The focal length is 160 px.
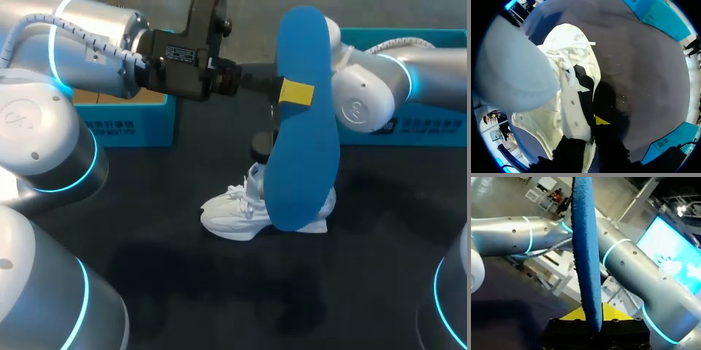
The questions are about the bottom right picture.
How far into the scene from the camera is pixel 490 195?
3816 millimetres

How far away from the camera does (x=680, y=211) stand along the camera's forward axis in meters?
7.023

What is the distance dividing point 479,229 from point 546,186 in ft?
26.708

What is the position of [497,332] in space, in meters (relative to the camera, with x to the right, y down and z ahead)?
(-0.346, 0.278, 0.520)

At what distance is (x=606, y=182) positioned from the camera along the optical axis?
7711mm

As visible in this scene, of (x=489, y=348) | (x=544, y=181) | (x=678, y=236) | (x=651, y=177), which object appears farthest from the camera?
(x=544, y=181)

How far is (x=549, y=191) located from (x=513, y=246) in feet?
26.199

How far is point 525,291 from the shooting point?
86.6 cm

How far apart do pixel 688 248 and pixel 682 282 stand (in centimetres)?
43.1

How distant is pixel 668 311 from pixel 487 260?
2.972 ft

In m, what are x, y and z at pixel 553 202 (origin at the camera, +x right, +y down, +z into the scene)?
(-1.560, -2.828, 7.070)

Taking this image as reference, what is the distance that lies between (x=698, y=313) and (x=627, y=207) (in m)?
8.565

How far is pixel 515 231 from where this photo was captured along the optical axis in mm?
353

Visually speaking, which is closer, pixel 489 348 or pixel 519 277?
pixel 489 348

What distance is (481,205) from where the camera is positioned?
3.014 metres

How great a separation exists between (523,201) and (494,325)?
6353 millimetres

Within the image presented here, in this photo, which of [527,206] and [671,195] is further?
[671,195]

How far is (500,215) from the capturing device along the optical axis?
133.74 inches

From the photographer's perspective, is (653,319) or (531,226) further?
(531,226)

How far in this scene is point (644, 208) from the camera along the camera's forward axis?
25.192 feet

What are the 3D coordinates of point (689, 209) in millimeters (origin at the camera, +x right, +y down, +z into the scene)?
(5168, -2536, 6477)

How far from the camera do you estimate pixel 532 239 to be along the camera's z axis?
1.267ft

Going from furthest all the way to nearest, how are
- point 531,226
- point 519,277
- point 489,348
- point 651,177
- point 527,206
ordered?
point 651,177 > point 527,206 > point 519,277 > point 489,348 > point 531,226
